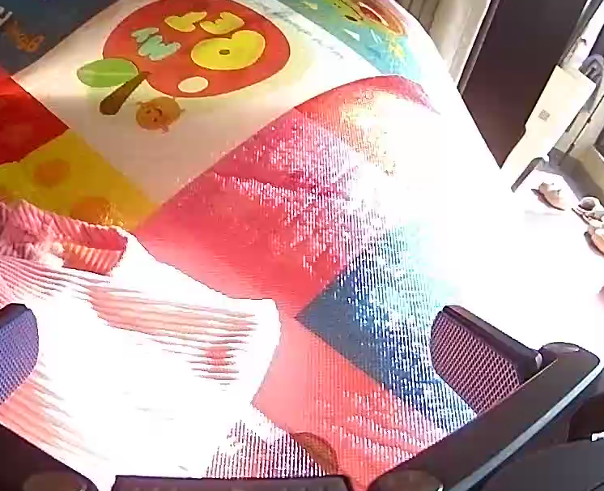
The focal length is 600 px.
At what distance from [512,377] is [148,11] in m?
0.393

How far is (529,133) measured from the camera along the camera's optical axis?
1382 mm

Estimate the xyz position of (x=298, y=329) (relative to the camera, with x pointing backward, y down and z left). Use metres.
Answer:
(-0.258, 0.036, 0.001)

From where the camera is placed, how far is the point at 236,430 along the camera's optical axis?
227 millimetres

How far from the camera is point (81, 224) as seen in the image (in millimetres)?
279

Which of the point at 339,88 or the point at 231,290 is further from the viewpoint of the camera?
the point at 339,88

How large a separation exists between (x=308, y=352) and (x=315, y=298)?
0.089 ft

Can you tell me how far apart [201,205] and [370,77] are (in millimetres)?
165

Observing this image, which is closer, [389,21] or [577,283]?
[389,21]

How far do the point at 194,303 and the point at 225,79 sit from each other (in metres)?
0.171

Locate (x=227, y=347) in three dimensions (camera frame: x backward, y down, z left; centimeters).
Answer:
(-23.3, 4.0, 2.9)

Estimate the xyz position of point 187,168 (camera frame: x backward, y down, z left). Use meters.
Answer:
(-0.316, -0.041, 0.061)

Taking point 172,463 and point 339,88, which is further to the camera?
point 339,88

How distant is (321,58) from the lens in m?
0.389

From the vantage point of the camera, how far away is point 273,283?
0.273 metres

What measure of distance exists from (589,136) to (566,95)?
2359mm

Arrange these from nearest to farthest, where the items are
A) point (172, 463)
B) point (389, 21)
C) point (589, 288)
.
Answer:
point (172, 463), point (389, 21), point (589, 288)

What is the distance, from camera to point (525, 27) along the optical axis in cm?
95.1

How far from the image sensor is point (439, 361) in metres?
0.132

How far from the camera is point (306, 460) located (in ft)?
0.727

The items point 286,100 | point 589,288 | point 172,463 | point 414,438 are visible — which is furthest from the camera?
point 589,288

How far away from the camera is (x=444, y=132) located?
39.8 centimetres

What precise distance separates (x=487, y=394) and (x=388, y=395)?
0.430ft
